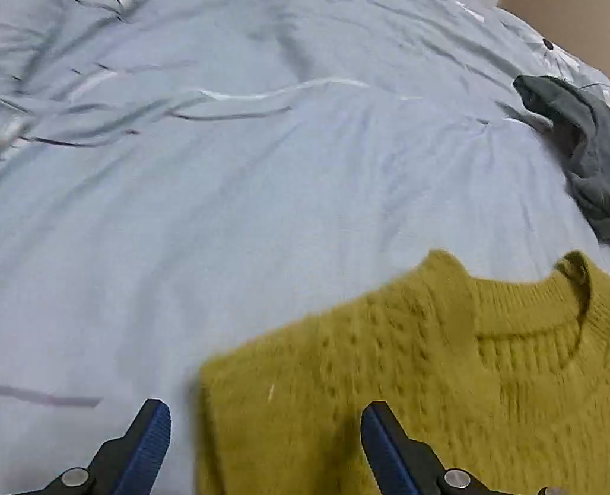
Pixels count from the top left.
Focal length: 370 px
Query: If I'm looking through this camera, how far away is pixel (151,140) (millimetres)? Reply in plain English.
Result: It's roughly 202 millimeters from the lens.
Query: Find out if pixel (6,414) is farther than 40 millimeters from the camera
Result: Yes.
Query: What's the distance between pixel (8,326) and pixel (218,404) (millimetres)? Reply in plain English.
Result: 102 millimeters
Query: How far from the camera would you say pixel (218,404) is (millimetres)? Reply in plain English.
Result: Roughly 117 millimeters from the viewpoint.
